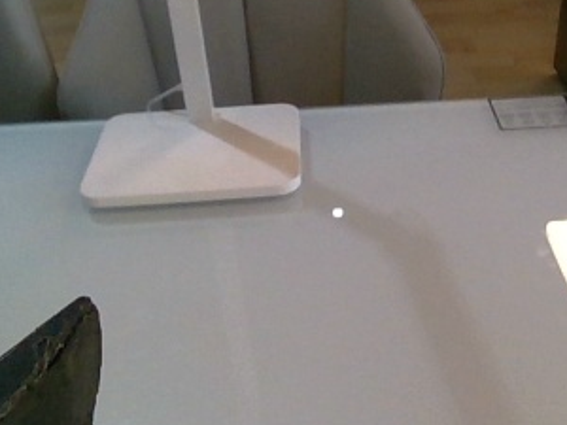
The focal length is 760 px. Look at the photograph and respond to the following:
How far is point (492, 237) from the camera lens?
69.7 centimetres

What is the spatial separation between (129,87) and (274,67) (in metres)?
0.230

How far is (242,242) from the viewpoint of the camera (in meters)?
0.720

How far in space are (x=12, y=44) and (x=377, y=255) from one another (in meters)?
0.606

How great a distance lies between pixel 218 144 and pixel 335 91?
0.342m

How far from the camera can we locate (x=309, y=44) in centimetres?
108.8

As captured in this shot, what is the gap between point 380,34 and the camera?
1034mm

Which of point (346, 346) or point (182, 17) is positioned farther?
point (182, 17)

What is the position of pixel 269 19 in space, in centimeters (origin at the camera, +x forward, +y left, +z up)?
(108.2, 2.0, 28.0)

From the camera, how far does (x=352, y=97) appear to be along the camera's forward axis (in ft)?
3.628

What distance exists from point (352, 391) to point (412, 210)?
235 mm

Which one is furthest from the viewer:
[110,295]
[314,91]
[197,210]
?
[314,91]

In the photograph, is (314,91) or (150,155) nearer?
(150,155)

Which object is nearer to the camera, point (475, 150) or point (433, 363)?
point (433, 363)

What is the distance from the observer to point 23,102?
1.028 meters

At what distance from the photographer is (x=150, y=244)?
72.9cm

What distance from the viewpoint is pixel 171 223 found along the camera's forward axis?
75.5cm

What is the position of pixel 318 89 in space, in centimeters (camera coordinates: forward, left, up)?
(112.3, -5.3, 18.5)

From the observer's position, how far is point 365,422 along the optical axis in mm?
541

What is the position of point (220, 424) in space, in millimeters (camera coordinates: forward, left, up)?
(551, 44, -150)

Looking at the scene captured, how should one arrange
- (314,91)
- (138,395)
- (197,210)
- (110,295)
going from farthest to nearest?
(314,91), (197,210), (110,295), (138,395)

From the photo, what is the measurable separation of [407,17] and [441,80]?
3.88 inches

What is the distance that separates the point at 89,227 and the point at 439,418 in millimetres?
395
